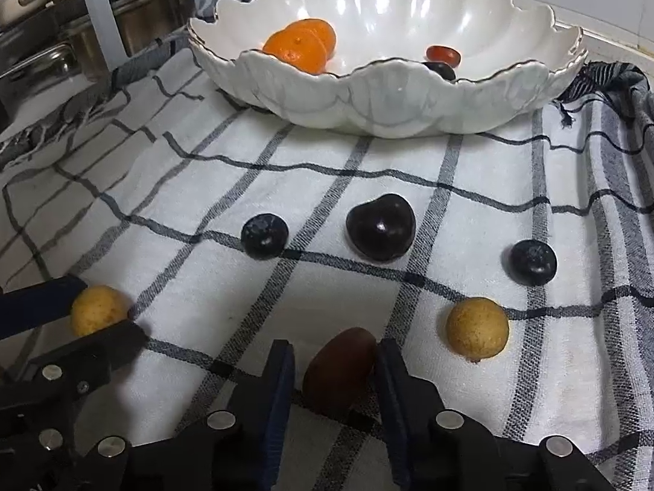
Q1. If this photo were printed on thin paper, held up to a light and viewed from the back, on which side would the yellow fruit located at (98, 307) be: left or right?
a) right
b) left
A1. a

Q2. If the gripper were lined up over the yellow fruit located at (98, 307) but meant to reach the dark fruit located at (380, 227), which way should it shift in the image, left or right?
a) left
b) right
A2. b

